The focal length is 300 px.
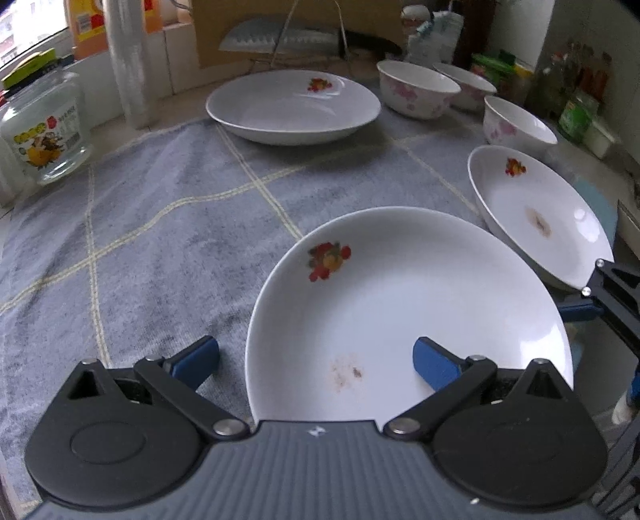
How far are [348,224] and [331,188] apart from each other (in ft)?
0.24

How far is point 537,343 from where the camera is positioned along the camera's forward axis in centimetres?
14.6

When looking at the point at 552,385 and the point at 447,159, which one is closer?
the point at 552,385

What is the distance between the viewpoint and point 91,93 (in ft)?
0.88

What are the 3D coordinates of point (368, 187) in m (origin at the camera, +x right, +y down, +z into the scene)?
(0.043, -0.067, 0.241)

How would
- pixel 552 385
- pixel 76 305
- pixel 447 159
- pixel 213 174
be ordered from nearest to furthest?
pixel 552 385, pixel 76 305, pixel 213 174, pixel 447 159

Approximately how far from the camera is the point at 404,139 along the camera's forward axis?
29.9 centimetres

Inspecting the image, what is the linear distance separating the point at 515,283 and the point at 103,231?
1.000ft

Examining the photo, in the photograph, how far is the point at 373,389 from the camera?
14.4 cm

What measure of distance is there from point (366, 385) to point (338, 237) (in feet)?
0.28

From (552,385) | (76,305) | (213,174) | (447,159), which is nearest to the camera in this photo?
(552,385)

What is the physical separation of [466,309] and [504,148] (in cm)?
20.8

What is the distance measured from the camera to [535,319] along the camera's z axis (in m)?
0.15

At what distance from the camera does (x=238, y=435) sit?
5.8cm

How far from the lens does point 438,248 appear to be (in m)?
0.18

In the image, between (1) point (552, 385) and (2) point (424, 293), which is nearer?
(1) point (552, 385)

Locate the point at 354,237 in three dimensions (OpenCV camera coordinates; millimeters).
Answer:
(22, -19, 176)

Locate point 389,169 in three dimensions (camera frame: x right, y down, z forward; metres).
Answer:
(0.067, -0.091, 0.260)

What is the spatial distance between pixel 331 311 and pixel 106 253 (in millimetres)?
169

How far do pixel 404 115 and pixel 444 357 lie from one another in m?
0.32

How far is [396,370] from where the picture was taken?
150 millimetres

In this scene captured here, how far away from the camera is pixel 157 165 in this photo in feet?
0.79

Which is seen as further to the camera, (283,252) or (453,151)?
(453,151)
